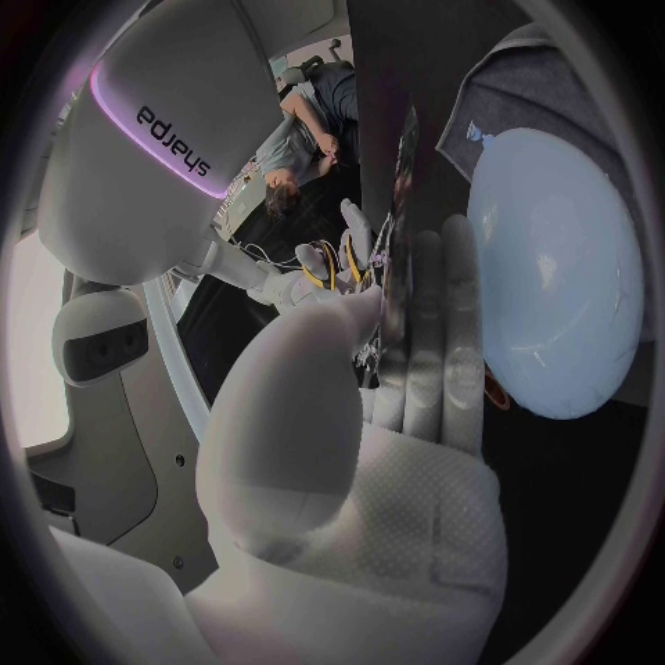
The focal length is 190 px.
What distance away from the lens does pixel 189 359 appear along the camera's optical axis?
160.3 centimetres

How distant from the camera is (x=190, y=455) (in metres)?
1.095

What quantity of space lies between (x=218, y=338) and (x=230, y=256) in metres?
1.388

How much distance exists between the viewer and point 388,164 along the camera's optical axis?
0.336 metres

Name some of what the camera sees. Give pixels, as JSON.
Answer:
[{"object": "balloon", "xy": [557, 272]}, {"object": "packet", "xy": [399, 194]}]

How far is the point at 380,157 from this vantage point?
342 mm

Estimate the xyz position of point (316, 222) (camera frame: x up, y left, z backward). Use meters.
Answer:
(0.718, 0.152, -1.375)

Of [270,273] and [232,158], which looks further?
[270,273]

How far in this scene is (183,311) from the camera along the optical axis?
1.653 metres

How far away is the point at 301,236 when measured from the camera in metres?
1.399

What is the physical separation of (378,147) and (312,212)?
1.195 meters

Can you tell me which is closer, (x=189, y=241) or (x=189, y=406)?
(x=189, y=241)

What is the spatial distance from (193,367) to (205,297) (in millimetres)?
605

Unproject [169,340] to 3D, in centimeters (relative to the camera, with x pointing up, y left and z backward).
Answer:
(-4.2, 175.3, -151.5)

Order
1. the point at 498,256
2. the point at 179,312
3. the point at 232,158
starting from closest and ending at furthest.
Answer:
the point at 498,256, the point at 232,158, the point at 179,312

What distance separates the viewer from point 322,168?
3.635 feet

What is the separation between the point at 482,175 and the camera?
4.00 inches

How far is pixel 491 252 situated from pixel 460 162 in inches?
7.30
